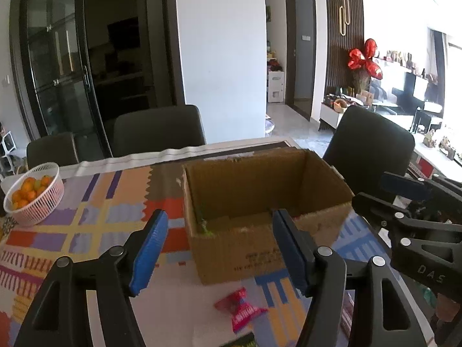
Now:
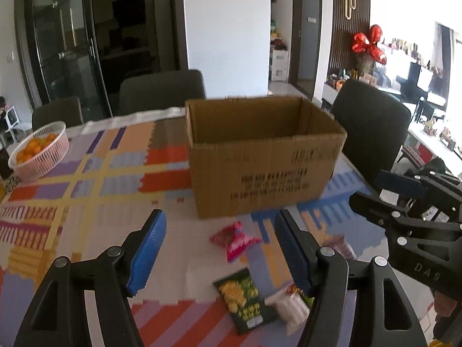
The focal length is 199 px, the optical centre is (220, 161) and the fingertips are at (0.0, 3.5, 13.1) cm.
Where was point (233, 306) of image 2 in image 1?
out of view
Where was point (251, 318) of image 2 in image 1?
out of view
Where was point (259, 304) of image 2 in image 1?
out of view
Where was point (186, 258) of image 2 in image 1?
[192, 325]
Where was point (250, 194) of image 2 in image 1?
[254, 265]
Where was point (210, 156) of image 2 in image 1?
[212, 243]
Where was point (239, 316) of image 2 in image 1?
out of view
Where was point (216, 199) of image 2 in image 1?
[220, 271]
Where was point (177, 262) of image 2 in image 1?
[183, 328]
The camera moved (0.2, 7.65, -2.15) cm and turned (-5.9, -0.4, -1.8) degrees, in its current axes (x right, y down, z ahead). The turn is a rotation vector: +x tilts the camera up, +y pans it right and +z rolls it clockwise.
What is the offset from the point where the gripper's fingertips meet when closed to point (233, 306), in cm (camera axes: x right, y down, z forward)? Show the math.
Same point in image 1: out of view, so can't triangulate
Estimated depth ~ 20.2 cm
Right of the camera ~ 1.6 cm
Down from the camera ~ 18.3 cm
From the fingertips = (right, down, depth) - fingertips = (1.6, 18.3, 20.2) - (0.0, 3.5, 13.1) = (1.6, 14.8, 7.1) cm
Between the fingers? no
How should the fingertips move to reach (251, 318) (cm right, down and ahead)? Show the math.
Same point in image 1: out of view, so can't triangulate
Estimated depth ~ 18.7 cm
Right of the camera ~ 3.9 cm
Down from the camera ~ 19.3 cm
From the fingertips = (right, down, depth) - fingertips = (3.9, 19.3, 18.7) - (0.0, 3.5, 13.1) = (3.9, 15.8, 5.6) cm
Between the fingers? no
